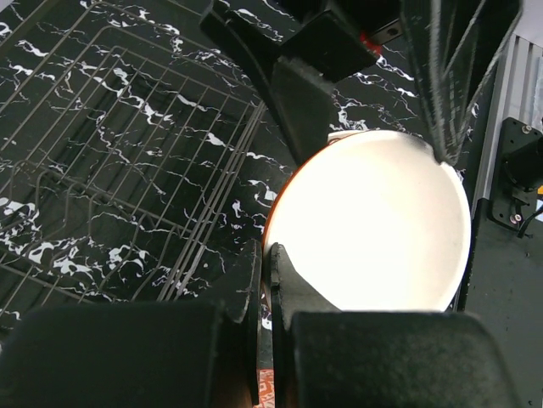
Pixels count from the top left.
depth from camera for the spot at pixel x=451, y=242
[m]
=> 0.174m
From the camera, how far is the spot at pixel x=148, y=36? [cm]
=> 48.4cm
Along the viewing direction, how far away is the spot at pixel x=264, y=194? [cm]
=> 43.5cm
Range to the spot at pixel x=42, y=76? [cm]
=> 43.3cm
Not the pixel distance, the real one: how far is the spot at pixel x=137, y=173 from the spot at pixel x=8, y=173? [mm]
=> 146mm
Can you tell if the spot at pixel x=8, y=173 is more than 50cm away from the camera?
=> no
